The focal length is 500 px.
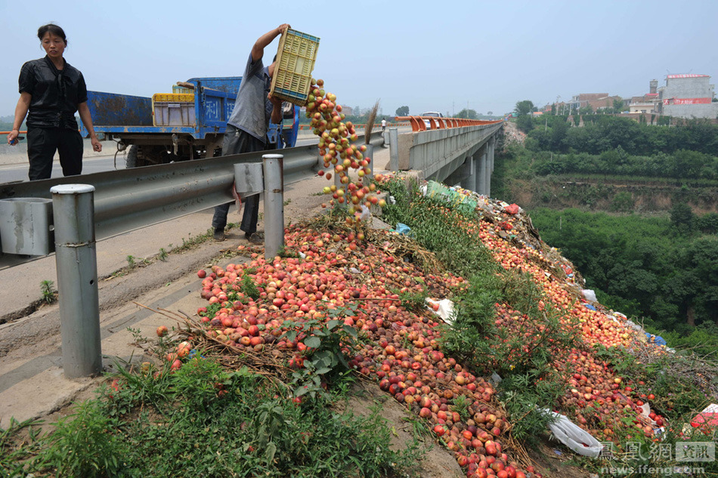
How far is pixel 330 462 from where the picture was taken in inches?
79.2

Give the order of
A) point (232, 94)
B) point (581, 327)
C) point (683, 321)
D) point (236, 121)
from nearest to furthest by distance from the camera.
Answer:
point (236, 121) < point (581, 327) < point (232, 94) < point (683, 321)

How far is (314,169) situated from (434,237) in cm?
162

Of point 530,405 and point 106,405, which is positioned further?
point 530,405

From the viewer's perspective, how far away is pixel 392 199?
648 centimetres

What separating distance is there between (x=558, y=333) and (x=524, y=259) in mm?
3738

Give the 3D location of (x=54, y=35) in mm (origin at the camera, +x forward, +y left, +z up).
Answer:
(4215, 2572, 1714)

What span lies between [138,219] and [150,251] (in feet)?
7.06

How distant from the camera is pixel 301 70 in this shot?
13.9 feet

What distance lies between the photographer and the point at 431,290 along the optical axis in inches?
174

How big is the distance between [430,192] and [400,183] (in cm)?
119

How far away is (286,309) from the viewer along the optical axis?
311 centimetres

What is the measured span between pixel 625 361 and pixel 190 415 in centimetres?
424

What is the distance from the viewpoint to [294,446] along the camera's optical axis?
202 cm

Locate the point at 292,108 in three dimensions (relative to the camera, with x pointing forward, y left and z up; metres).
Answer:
(4.83, 0.64, 1.26)

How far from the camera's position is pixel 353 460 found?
2.05 metres

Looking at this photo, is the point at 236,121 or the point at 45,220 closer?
the point at 45,220

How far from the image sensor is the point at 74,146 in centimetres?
461

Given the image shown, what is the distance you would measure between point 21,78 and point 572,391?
513cm

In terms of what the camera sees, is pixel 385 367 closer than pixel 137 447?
No

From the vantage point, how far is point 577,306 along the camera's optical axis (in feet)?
22.2

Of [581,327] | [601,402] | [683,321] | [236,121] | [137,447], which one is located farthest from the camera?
[683,321]

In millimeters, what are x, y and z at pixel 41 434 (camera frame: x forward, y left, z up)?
(1944, 1236, -761)
